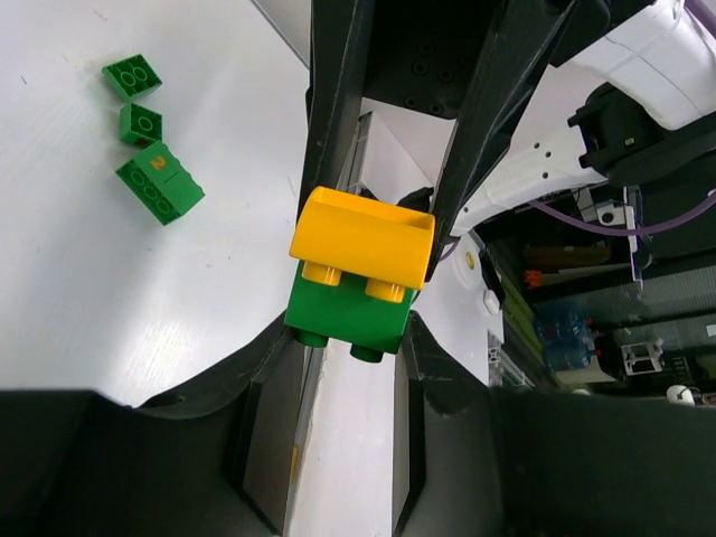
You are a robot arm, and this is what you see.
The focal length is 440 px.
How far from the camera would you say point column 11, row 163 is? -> ~325 millimetres.
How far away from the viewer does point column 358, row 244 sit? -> ~103 millimetres.
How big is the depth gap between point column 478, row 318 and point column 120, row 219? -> ~604 millimetres.
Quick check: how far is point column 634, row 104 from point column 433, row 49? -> ~343 millimetres.
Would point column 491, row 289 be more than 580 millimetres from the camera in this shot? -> Yes.
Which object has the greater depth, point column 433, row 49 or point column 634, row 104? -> Point column 634, row 104.
